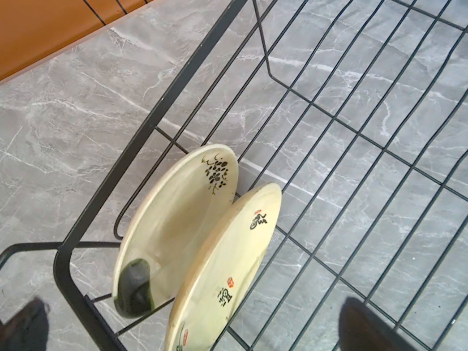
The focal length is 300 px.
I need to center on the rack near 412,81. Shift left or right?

right

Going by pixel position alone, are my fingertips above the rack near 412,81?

no

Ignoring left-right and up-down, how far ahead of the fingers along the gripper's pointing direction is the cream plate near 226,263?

about 0.141 metres

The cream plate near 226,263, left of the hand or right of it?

right

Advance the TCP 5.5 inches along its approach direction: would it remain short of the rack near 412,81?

yes

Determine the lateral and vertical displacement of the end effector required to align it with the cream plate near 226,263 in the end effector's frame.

right by 0.033 metres / down by 0.127 metres

